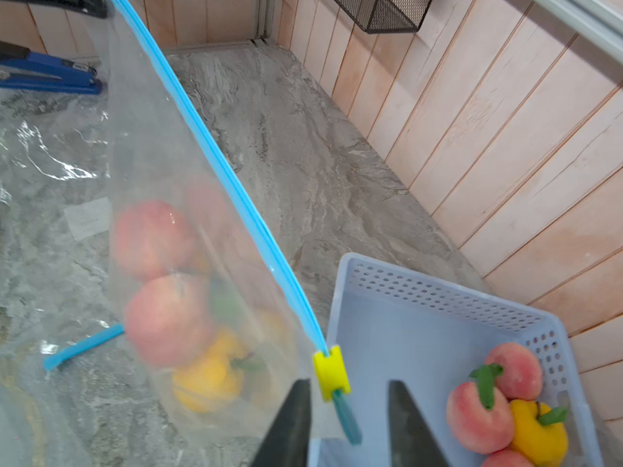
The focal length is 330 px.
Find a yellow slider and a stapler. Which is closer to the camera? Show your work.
Yellow slider: at (331, 374), depth ≈ 10.3 cm
Stapler: at (38, 69), depth ≈ 51.4 cm
Compare the depths: 10.3 < 51.4
Answer: yellow slider
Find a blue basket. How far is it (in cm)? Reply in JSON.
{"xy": [436, 288], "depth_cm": 45.5}
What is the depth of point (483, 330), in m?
0.511
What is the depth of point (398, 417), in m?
0.079
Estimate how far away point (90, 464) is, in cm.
31.2
